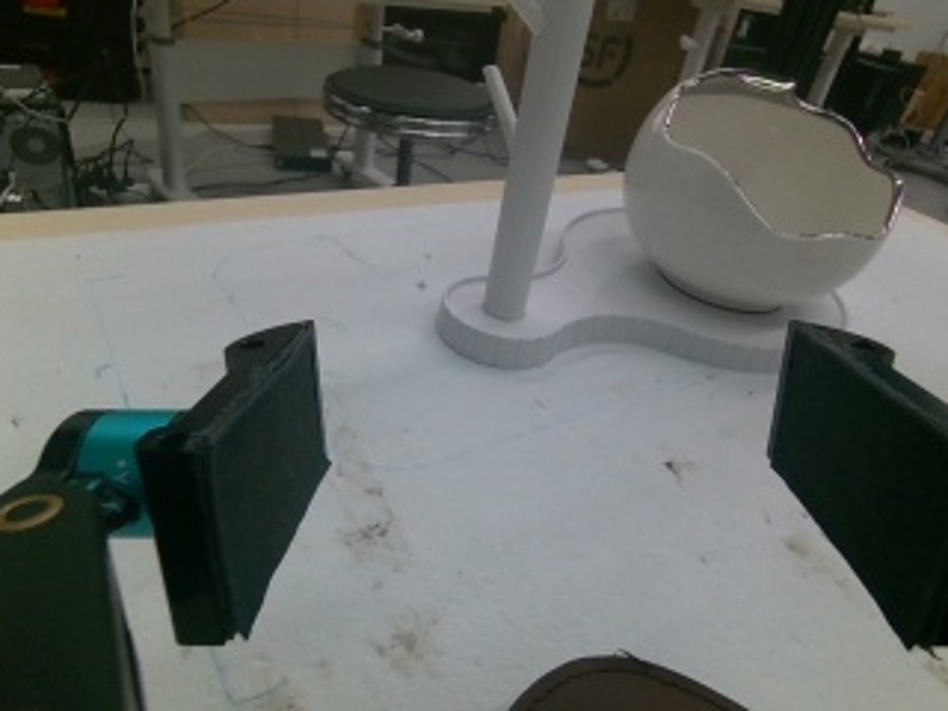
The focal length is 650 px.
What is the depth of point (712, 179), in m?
0.293
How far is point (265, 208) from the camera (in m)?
0.379
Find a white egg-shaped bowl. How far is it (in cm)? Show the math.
Position in the image: (750, 235)
Endpoints: (659, 104), (837, 282)
Span in the image = sqrt((837 - 659)^2 + (282 - 104)^2) = 252 px
Physical span: about 12.4 cm
Distance = focal length * physical span / span in the image = 650 * 12.4 / 252 = 32.0 cm
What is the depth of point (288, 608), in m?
0.176
